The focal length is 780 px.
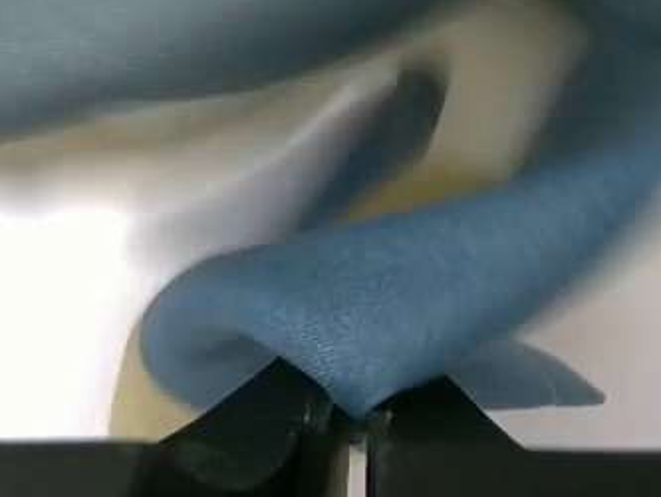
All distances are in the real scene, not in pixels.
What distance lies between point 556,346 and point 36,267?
0.347 m

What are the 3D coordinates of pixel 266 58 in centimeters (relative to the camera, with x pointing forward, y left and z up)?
(12.6, 1.0, 3.1)

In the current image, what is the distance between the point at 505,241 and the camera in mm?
104

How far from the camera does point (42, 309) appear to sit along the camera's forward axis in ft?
1.694

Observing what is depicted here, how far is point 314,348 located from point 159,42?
55 millimetres

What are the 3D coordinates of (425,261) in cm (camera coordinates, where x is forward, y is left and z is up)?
(10.2, -1.3, -0.2)

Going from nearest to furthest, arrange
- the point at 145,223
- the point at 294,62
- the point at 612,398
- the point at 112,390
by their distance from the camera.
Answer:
the point at 294,62 → the point at 612,398 → the point at 112,390 → the point at 145,223

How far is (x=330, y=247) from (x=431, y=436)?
0.110 feet

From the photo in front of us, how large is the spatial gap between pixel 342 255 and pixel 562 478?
7.2 centimetres

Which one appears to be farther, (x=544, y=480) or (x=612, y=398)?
(x=612, y=398)

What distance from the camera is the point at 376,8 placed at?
0.127 m

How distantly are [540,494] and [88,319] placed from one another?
0.491m

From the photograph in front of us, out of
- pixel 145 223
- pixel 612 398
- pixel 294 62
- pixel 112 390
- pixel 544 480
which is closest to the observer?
pixel 544 480

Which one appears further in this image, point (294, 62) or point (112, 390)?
point (112, 390)

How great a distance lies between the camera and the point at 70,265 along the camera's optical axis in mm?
520

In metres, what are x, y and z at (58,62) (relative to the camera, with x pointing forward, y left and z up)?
(0.120, 0.041, 0.028)

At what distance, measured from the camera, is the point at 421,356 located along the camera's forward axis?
0.318ft

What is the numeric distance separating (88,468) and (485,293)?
0.072 m

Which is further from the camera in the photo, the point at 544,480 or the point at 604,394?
the point at 604,394

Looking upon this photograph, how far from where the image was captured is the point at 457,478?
33mm

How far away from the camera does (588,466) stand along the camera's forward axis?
3.3 cm

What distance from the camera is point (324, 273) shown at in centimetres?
10.2

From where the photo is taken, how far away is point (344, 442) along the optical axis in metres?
0.093
